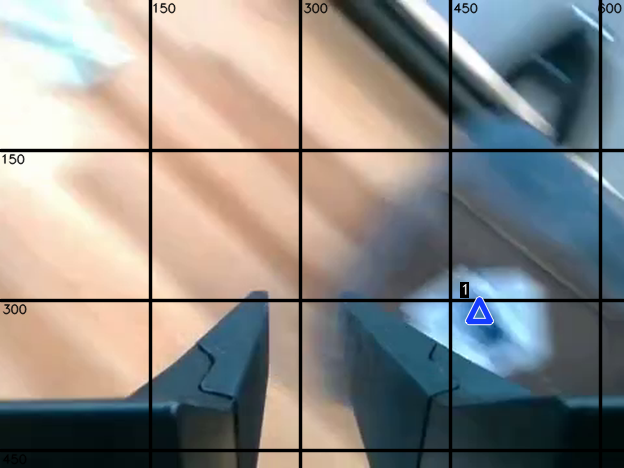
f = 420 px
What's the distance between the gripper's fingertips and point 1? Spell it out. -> One hundred seventy-six millimetres.
